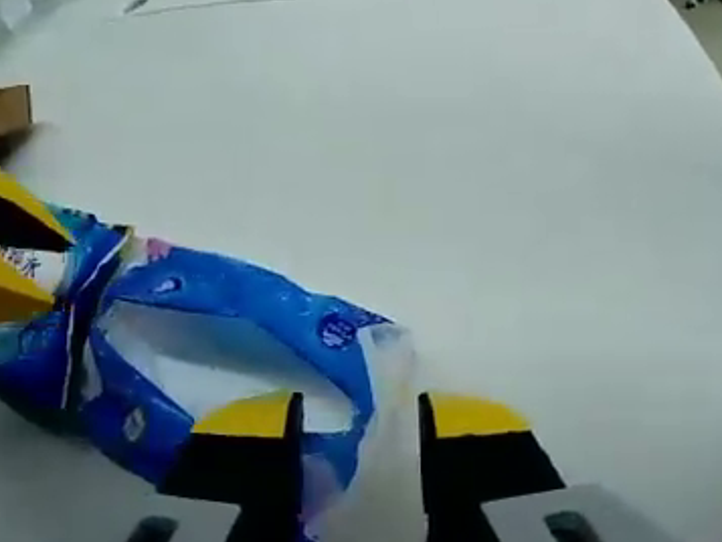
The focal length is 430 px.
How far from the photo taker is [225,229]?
23.4cm

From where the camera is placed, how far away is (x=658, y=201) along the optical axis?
0.21m

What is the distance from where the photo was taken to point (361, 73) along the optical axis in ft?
0.96

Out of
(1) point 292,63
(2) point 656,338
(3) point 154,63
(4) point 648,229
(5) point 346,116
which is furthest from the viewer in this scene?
(3) point 154,63

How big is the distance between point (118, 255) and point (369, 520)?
0.558 ft

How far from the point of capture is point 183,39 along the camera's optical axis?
14.22 inches

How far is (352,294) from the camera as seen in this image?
20.7 centimetres

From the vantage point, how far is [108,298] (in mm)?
159

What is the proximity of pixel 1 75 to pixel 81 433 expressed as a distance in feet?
1.99

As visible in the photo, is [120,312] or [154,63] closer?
[120,312]

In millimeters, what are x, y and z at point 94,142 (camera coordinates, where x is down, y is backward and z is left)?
(-99, -293, 224)

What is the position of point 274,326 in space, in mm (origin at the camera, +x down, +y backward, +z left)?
(19, -143, 30)

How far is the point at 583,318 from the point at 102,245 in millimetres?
241

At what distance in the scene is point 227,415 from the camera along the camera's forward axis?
0.10m

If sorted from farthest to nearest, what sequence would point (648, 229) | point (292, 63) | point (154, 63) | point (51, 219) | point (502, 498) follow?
point (154, 63) > point (292, 63) > point (648, 229) > point (51, 219) > point (502, 498)

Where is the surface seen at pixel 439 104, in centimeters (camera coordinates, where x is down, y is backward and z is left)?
(-11.1, -26.7, -5.4)

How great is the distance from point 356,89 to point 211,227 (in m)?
0.14

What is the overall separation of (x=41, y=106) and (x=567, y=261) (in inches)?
20.03

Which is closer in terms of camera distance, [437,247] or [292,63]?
[437,247]

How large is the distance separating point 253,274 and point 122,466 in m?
0.12

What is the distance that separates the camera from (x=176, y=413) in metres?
0.14

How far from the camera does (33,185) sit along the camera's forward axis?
27.9 cm
